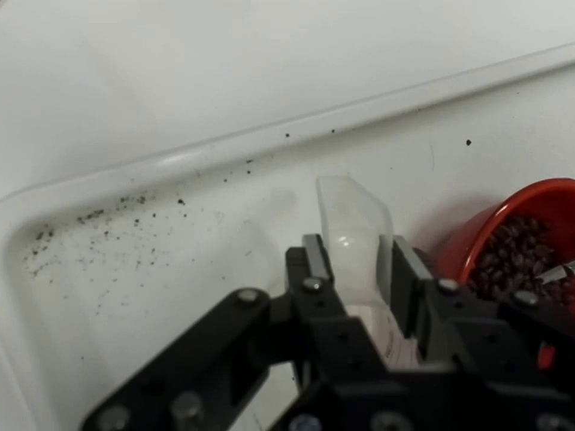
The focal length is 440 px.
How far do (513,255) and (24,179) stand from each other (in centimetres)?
28.4

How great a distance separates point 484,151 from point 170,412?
0.284 metres

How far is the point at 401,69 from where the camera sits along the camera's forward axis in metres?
0.277

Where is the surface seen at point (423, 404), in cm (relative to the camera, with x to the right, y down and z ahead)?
(2.7, 3.7, 8.8)

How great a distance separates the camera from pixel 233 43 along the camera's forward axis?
0.235 metres

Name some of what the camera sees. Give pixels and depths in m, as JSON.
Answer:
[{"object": "jug", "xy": [354, 264], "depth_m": 0.164}]

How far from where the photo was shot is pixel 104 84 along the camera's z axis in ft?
0.697

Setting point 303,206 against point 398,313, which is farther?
point 303,206

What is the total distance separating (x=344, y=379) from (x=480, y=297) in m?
0.223

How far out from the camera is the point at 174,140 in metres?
0.227

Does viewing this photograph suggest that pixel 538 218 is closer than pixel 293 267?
No

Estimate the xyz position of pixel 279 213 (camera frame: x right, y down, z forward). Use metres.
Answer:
(-0.005, -0.001, 0.249)

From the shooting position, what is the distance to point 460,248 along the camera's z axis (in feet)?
0.825

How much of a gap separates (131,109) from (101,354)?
124 mm

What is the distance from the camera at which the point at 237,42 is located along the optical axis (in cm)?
23.6

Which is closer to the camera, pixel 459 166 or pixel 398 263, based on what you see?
pixel 398 263

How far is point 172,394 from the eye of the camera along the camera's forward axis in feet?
0.283

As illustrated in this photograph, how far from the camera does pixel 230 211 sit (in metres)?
0.238
